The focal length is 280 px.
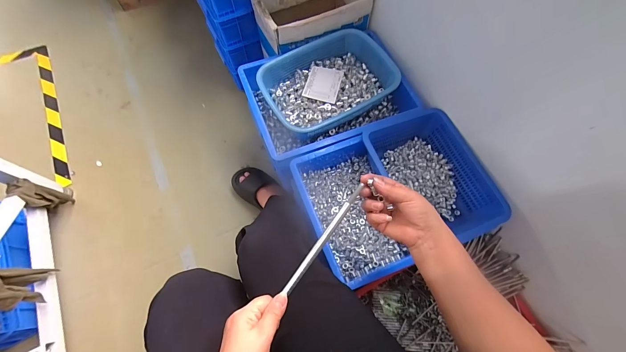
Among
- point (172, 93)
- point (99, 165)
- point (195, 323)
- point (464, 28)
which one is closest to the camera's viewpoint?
point (195, 323)

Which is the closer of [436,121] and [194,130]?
[436,121]

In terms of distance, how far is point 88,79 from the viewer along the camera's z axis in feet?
3.523

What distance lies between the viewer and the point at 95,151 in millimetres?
976

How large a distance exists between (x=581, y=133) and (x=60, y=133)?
1466 millimetres

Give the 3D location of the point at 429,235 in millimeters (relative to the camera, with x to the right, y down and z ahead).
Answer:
(166, 85, 393)

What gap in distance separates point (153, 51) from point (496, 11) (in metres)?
1.220

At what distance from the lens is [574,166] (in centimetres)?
47.5

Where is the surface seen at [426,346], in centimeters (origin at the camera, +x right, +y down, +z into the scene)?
(26.6, 40.0, 65.1)

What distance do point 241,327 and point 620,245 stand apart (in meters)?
0.608

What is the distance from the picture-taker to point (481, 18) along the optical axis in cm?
56.8

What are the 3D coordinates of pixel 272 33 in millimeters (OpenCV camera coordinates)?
(-107, -378, 735)

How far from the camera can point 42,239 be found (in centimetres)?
74.5

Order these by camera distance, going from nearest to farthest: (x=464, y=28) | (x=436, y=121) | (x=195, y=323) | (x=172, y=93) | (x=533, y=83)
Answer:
(x=195, y=323)
(x=533, y=83)
(x=464, y=28)
(x=436, y=121)
(x=172, y=93)

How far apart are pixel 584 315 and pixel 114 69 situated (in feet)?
5.272

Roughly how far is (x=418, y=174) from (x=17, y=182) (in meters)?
1.048

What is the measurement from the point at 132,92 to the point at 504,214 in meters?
1.277

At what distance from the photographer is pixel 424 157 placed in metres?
0.708

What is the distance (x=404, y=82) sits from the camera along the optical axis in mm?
733

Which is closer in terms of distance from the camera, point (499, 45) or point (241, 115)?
point (499, 45)

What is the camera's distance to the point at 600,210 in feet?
1.509

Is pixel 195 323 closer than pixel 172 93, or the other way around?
pixel 195 323

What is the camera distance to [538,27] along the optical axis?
0.466 metres
